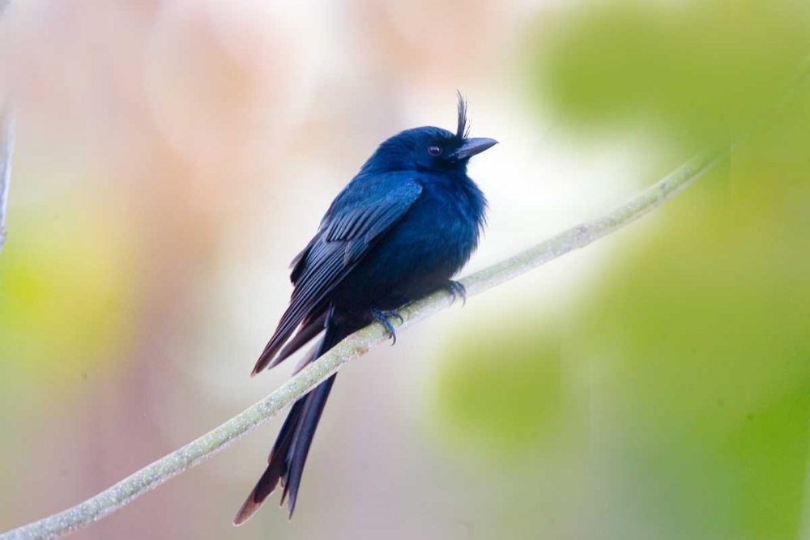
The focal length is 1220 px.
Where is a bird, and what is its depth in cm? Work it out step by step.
Location: (373, 268)
Edges: (233, 520), (466, 106)
Size in the image = √((466 - 233)² + (520 - 106)²) = 475 px
True size ≈ 24.5 cm
Depth = focal length × true size / size in the image = 1220 × 24.5 / 475 = 62.9 cm
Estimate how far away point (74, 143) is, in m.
0.620
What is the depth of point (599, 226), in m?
0.552
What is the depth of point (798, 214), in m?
0.470
